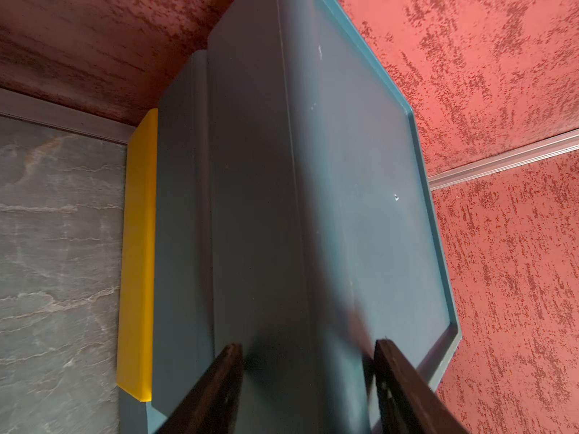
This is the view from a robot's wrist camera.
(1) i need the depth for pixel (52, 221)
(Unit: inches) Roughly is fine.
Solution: Pixel (52, 221) sits about 8 inches away.
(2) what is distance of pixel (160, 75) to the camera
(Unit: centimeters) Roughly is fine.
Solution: Its depth is about 23 centimeters.
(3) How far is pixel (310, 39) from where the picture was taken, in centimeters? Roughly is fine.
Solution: 10 centimeters or so.
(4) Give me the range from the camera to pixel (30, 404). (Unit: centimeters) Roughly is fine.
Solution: 18 centimeters, roughly.
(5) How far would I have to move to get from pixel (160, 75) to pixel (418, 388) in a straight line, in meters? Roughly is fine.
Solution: Approximately 0.27 meters.
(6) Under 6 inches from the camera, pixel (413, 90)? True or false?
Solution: false
